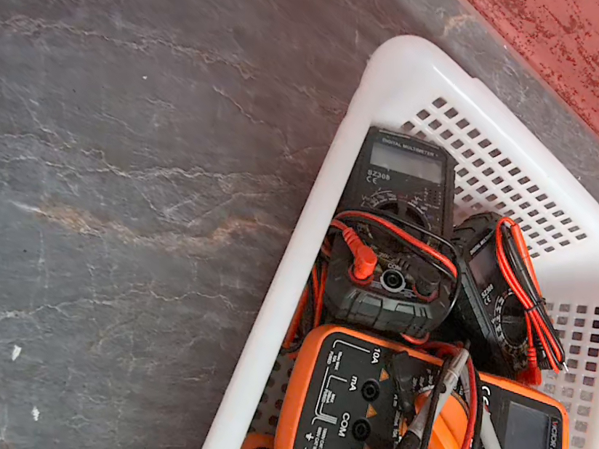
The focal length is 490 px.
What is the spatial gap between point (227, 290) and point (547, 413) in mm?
205

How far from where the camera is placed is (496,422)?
259mm

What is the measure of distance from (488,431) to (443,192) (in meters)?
0.131

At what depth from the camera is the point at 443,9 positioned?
42.5cm

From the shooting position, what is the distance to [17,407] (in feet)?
0.852

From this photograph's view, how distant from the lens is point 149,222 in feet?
0.974

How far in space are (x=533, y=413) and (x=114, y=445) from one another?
232 mm

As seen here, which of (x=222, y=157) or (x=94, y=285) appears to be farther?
(x=222, y=157)

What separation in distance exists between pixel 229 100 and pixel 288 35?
65 mm

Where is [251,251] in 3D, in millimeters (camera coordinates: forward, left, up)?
(319, 27, -16)

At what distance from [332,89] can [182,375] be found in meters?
0.205

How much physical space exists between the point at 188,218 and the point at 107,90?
75mm

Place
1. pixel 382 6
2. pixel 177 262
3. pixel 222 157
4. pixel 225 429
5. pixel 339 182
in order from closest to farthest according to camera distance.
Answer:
pixel 225 429 < pixel 339 182 < pixel 177 262 < pixel 222 157 < pixel 382 6

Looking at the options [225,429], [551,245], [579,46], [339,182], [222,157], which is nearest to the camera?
[225,429]

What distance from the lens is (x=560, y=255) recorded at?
34.6 centimetres

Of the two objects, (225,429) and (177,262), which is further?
(177,262)

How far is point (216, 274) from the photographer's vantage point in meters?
0.308

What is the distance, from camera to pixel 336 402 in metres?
0.245

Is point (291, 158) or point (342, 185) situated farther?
point (291, 158)

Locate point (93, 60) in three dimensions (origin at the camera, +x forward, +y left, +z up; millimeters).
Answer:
(298, 105, 81)

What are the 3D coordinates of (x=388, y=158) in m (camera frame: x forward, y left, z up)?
(0.295, -0.055, 0.037)

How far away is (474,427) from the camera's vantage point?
23.8 centimetres

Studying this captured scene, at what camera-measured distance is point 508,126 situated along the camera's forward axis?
0.286 meters
